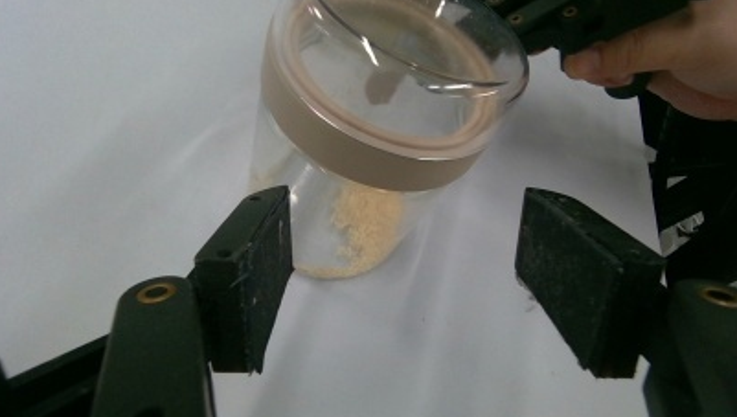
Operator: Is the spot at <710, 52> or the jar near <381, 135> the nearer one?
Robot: the jar near <381, 135>
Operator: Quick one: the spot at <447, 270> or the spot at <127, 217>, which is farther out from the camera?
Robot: the spot at <447, 270>
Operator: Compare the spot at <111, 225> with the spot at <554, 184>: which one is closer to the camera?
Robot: the spot at <111, 225>
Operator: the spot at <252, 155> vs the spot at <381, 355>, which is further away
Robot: the spot at <252, 155>
